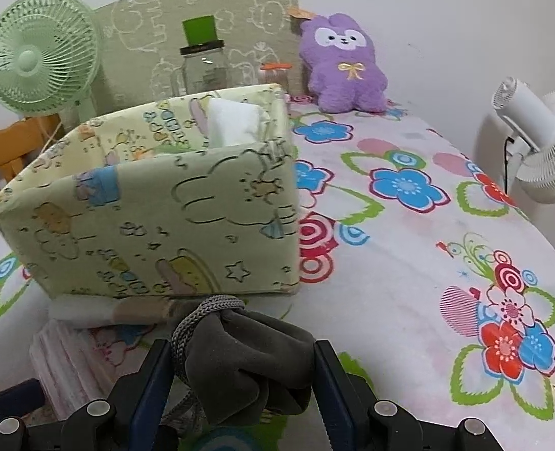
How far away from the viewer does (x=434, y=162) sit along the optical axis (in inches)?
13.14

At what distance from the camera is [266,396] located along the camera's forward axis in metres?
0.090

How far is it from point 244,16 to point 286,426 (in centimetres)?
64.2

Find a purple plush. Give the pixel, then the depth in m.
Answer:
(346, 66), 0.465 m

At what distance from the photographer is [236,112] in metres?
0.215

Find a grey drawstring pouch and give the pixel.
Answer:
(244, 362)

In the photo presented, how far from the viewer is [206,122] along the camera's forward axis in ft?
0.876

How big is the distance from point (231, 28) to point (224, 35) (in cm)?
2.1

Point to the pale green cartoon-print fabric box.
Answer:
(162, 219)

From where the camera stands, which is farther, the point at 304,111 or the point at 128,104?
the point at 128,104

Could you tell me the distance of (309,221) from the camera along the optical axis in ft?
0.830

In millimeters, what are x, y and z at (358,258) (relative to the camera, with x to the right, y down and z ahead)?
(57, 22, 214)

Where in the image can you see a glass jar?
[203, 66]

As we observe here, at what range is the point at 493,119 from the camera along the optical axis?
0.643 meters

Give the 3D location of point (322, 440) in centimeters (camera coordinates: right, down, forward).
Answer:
(2.3, 9.6, 11.8)

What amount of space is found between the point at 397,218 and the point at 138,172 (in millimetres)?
199

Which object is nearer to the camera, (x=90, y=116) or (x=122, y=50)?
(x=90, y=116)

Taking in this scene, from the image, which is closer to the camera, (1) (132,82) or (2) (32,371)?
(2) (32,371)

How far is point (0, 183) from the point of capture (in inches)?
24.59

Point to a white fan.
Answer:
(551, 148)

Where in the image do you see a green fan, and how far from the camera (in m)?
(40,63), 0.319 m

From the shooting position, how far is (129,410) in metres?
0.065

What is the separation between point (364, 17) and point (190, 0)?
33.9cm
